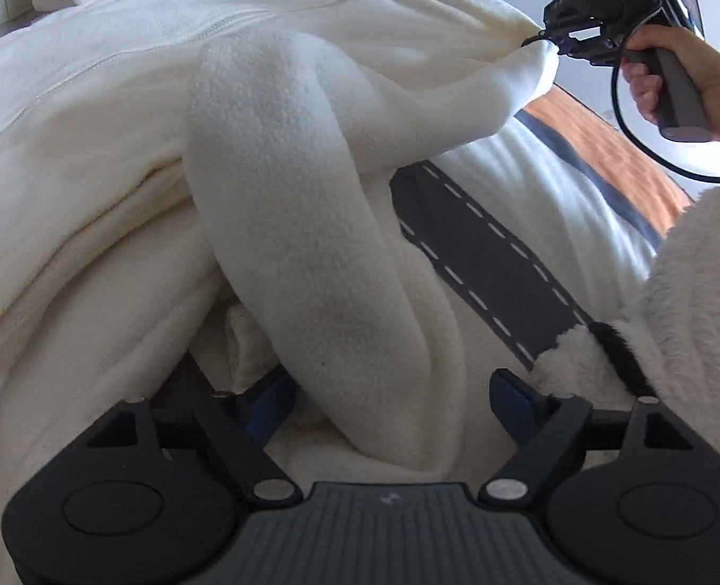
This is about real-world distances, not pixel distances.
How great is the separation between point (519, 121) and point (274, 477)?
319 millimetres

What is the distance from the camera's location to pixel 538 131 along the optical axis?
28.8 centimetres

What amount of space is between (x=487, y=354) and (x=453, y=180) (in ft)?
0.366

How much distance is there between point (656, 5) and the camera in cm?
16.3

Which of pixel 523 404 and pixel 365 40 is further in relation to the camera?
pixel 365 40

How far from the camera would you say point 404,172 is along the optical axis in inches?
8.91

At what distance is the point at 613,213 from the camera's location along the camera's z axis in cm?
25.9

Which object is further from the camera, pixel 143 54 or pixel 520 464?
pixel 143 54

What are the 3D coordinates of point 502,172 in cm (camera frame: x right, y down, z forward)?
(9.4, -8.0, 24.4)

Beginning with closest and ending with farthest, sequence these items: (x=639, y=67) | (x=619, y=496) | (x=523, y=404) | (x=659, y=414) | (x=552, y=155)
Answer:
(x=619, y=496) < (x=659, y=414) < (x=523, y=404) < (x=639, y=67) < (x=552, y=155)

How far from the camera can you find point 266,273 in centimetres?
11.9

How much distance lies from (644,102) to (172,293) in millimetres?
315

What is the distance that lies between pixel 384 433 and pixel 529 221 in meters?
0.165

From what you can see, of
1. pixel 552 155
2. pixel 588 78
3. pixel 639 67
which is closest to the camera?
pixel 639 67

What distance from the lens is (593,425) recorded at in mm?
81

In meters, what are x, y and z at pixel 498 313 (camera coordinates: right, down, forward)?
(0.069, 0.010, 0.191)

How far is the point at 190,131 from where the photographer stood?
108mm

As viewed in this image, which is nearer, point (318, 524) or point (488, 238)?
point (318, 524)

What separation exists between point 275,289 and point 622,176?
343mm

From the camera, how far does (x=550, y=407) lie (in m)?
0.096

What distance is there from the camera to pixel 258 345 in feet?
0.489

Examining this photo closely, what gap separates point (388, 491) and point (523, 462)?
0.027 meters

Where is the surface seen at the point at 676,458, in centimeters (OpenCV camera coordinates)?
(6.1, 3.3, 5.4)
